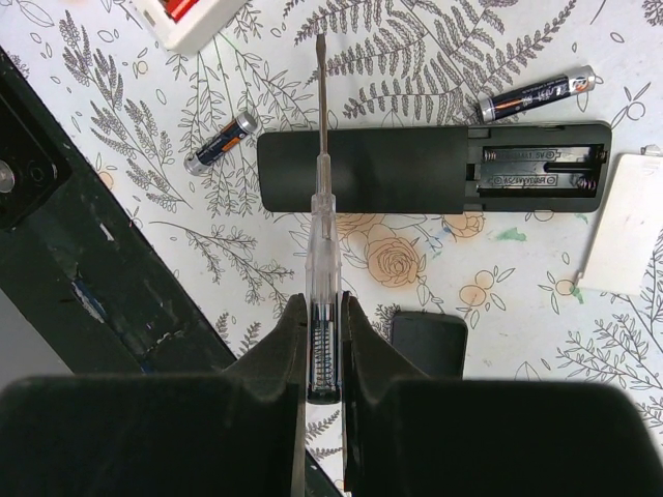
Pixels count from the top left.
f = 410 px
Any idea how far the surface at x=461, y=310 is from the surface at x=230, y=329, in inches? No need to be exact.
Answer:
5 in
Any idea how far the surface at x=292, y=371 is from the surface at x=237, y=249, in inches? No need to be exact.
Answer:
6 in
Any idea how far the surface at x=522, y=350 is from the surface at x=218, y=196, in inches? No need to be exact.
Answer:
7 in
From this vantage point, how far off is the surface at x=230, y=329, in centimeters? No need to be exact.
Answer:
24 cm
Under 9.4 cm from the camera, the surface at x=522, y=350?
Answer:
no
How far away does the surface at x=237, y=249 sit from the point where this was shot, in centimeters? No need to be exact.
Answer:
22 cm
